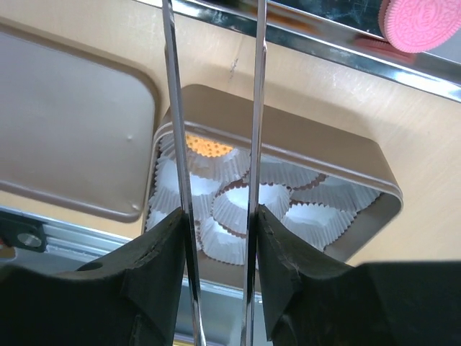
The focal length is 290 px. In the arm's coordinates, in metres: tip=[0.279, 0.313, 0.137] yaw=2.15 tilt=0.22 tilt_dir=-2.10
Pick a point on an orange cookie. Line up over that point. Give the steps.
Orange cookie: pixel (209, 148)
Spot straight below the gripper: (237, 117)
Gap right in the picture: about -0.023 m
Gap up in the picture: about -0.023 m
Picture right, in the arm's axes = (cos(yaw), sin(yaw)) = (cos(2.15), sin(2.15)) = (-0.547, 0.837)
Picture up, in the arm's axes = (-sin(yaw), cos(yaw)) = (-0.837, -0.547)
Move = gap right * picture right + gap up * picture up = -0.023 * (-0.547, 0.837) + (-0.023) * (-0.837, -0.547) = (0.032, -0.007) m
Target = tip + move = (0.279, 0.313) + (0.032, -0.007) = (0.311, 0.306) m
Distance to move = sqrt(0.032^2 + (-0.007)^2) = 0.033 m
Lined up to begin with (within 0.02 m)? 0.033 >= 0.02, so no
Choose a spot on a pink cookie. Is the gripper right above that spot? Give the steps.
Pink cookie: pixel (418, 25)
Spot straight below the gripper: (237, 117)
Gap right in the picture: about 0.109 m
Gap up in the picture: about 0.070 m
Picture right, in the arm's axes = (cos(yaw), sin(yaw)) = (cos(2.15), sin(2.15)) = (-0.547, 0.837)
Picture up, in the arm's axes = (-sin(yaw), cos(yaw)) = (-0.837, -0.547)
Move = gap right * picture right + gap up * picture up = 0.109 * (-0.547, 0.837) + 0.070 * (-0.837, -0.547) = (-0.118, 0.053) m
Target = tip + move = (0.279, 0.313) + (-0.118, 0.053) = (0.161, 0.366) m
Distance to move = sqrt((-0.118)^2 + 0.053^2) = 0.129 m
Lined up (within 0.02 m)? 0.129 >= 0.02, so no
